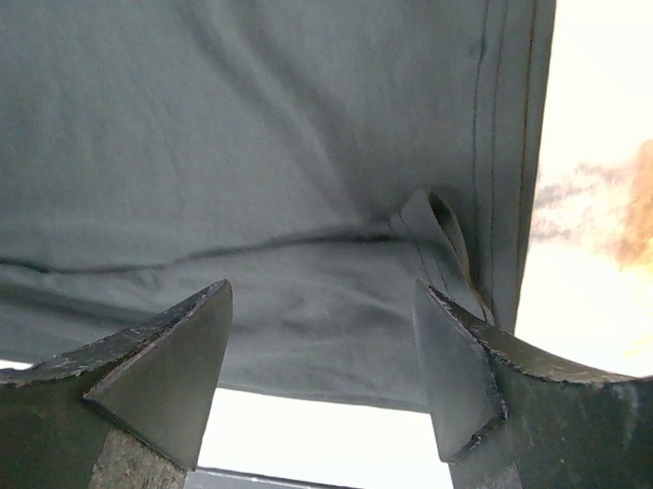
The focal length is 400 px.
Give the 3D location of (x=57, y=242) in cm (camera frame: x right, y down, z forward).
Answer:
(-17.3, 0.0, 24.7)

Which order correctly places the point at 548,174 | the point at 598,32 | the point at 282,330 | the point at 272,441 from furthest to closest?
the point at 272,441
the point at 282,330
the point at 548,174
the point at 598,32

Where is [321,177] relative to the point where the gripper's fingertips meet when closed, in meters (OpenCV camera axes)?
(-0.001, -0.048, 0.033)

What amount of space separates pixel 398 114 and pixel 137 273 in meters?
0.18

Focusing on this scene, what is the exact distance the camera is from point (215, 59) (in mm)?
173

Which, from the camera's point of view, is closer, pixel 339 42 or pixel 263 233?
pixel 339 42

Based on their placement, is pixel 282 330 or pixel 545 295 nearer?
pixel 545 295

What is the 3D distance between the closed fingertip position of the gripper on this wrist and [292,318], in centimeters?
7.8

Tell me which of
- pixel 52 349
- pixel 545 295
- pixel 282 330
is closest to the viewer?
pixel 545 295

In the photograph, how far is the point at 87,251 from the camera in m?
0.24

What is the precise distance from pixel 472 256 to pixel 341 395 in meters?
0.12

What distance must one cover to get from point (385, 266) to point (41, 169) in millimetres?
201

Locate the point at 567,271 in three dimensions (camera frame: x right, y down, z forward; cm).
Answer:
(10.0, 1.2, 17.0)

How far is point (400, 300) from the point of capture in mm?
198

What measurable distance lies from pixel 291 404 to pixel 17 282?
0.678ft

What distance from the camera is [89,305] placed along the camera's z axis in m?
0.26

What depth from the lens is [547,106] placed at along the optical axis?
147 millimetres

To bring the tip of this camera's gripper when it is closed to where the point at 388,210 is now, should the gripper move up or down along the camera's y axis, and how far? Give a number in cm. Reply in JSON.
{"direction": "up", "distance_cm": 3.3}

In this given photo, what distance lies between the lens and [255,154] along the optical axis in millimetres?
186

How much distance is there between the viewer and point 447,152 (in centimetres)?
16.3

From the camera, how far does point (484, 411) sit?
0.08 meters

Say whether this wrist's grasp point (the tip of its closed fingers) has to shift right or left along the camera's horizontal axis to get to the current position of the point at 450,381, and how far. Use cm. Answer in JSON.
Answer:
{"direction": "right", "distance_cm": 3.4}

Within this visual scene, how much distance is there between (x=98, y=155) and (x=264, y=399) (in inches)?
6.84

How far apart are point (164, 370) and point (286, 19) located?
0.14m

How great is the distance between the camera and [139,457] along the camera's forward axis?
0.266 feet

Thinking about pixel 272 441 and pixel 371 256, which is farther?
pixel 272 441

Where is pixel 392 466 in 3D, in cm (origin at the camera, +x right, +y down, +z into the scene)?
(3.6, 14.1, 25.0)
